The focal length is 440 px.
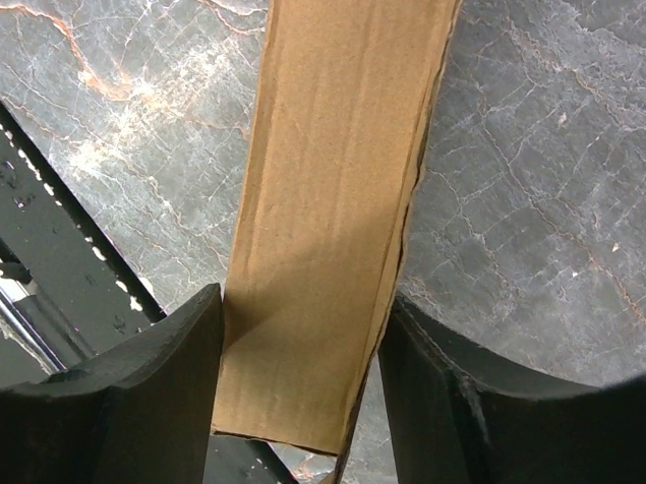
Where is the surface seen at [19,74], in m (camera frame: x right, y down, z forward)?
(-0.150, -0.083, 0.209)

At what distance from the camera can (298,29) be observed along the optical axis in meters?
0.122

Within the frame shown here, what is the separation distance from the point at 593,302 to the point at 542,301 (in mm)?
27

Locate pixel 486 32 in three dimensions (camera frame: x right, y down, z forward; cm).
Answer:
(7.7, -9.9, 21.0)

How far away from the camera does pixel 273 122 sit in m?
0.128

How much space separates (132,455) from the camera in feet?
0.217

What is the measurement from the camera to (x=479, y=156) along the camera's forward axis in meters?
0.222

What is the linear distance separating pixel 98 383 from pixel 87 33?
0.664ft

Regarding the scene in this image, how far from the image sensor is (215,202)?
22.4cm

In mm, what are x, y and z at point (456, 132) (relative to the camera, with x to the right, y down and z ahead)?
(65, -54, 219)

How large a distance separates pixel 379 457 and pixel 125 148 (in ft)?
0.723

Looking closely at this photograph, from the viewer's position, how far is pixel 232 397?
5.70 inches

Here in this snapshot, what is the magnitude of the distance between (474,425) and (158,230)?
19.9 centimetres

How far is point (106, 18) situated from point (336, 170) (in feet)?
0.517

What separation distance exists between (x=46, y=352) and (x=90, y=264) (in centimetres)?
5.8

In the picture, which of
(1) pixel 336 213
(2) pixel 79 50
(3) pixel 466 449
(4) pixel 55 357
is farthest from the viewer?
(4) pixel 55 357

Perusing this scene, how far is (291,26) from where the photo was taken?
0.402 feet

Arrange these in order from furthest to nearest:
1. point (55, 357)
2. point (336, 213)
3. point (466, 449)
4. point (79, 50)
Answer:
point (55, 357)
point (79, 50)
point (336, 213)
point (466, 449)

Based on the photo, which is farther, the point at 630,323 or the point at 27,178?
the point at 630,323

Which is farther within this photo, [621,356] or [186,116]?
[621,356]

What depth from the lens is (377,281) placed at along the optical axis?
134 millimetres

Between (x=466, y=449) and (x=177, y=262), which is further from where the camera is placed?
(x=177, y=262)

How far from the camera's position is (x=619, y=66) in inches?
8.44
